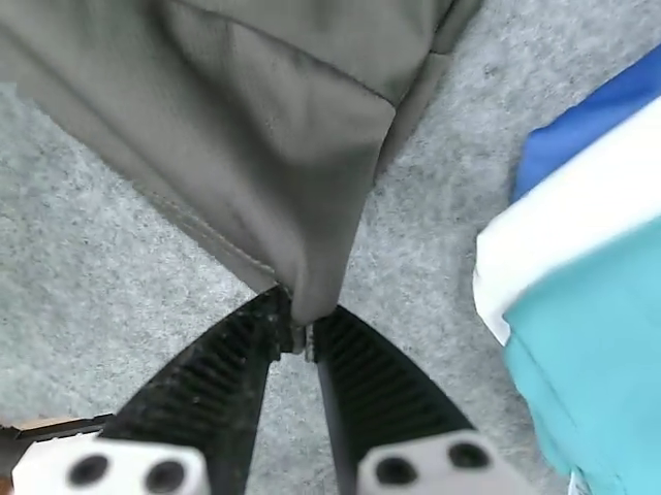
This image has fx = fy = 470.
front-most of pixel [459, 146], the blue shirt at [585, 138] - The blue shirt at [585, 138]
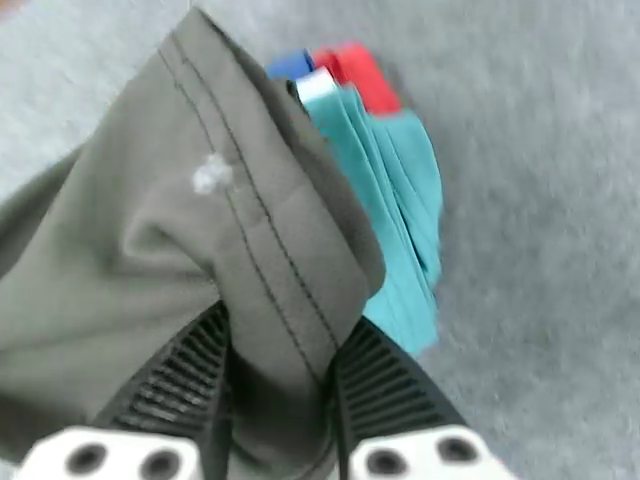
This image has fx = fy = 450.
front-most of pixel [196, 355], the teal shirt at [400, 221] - Pixel [196, 355]
